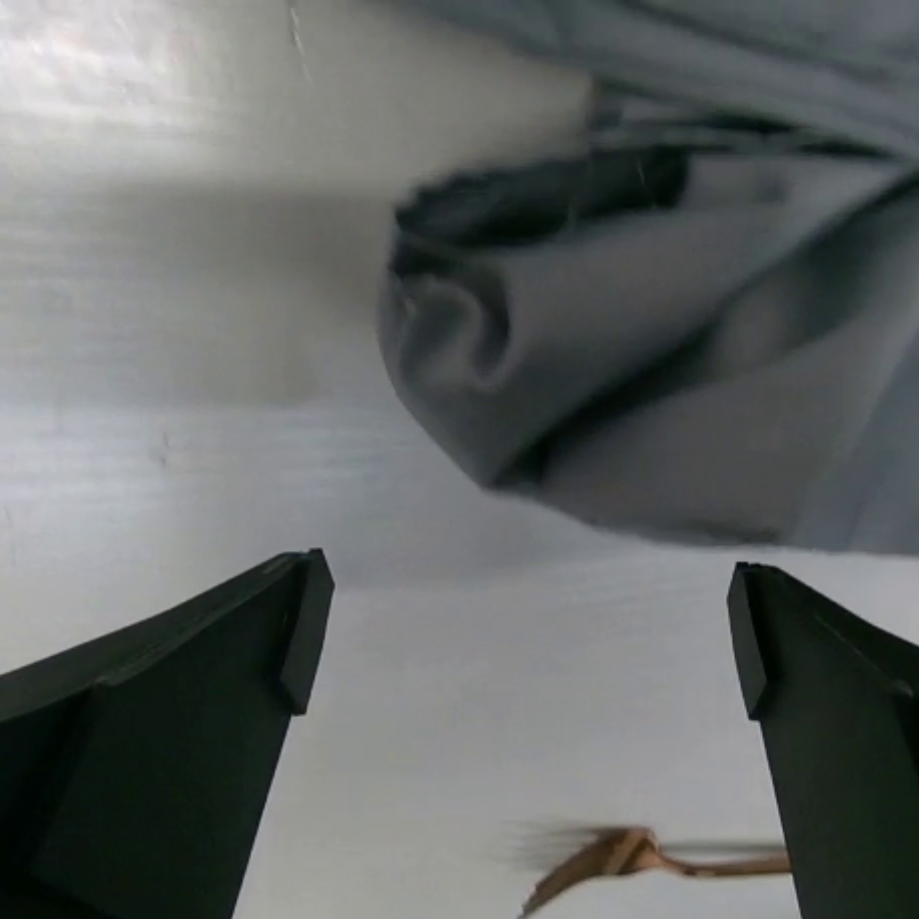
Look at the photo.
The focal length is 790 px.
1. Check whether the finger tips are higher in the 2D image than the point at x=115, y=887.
Yes.
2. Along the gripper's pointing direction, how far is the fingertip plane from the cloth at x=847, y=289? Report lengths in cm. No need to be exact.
The approach-axis offset between the TCP and the cloth is 6 centimeters.
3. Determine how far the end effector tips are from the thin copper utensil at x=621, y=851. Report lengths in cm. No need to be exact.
The gap from the gripper tips to the thin copper utensil at x=621, y=851 is around 18 centimeters.
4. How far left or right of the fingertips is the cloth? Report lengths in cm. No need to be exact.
Taken left-right from the claw, the cloth is located 7 centimeters to the right.
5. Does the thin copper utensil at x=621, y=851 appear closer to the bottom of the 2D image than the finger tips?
Yes.
